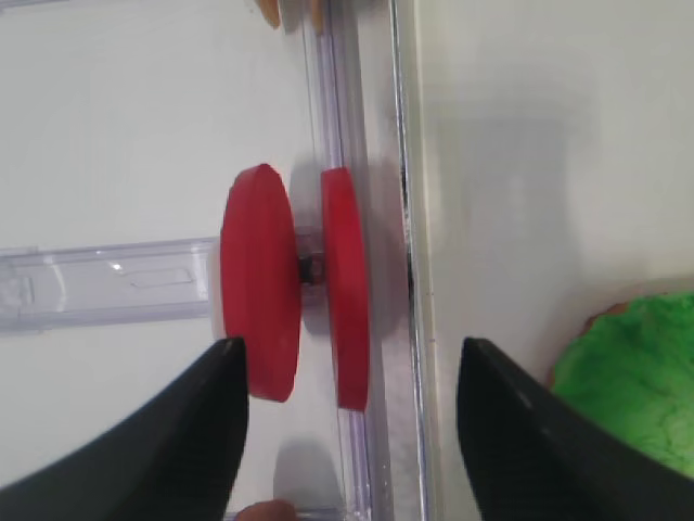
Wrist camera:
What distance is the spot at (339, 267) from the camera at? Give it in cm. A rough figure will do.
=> Roughly 15 centimetres from the viewpoint.
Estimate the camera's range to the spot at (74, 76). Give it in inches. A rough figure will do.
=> That's 9 inches.
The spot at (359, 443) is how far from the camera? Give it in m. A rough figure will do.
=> 0.24 metres, roughly.
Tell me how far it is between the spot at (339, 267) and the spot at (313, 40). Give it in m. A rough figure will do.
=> Looks like 0.12 metres.
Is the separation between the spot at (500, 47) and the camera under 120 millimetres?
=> No.
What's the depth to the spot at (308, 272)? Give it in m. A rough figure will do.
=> It's 0.22 metres away.
